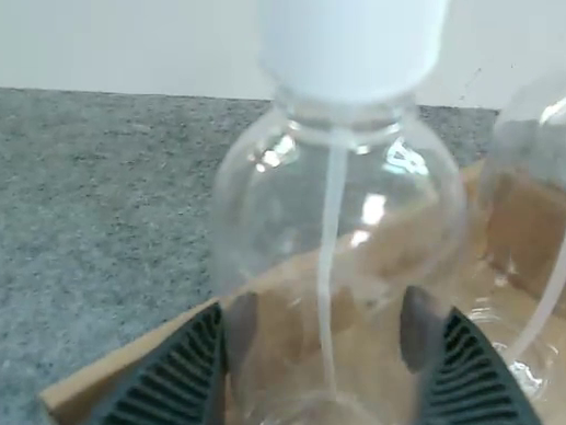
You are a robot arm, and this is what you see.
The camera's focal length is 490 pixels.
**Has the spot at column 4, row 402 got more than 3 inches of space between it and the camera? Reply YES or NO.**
YES

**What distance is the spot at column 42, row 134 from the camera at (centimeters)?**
It's roughly 26.7 centimeters from the lens.

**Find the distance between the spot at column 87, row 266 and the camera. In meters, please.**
Around 0.195 meters.

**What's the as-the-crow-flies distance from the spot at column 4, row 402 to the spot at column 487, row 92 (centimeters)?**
That's roughly 27.1 centimeters.

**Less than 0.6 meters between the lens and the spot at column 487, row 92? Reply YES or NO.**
YES

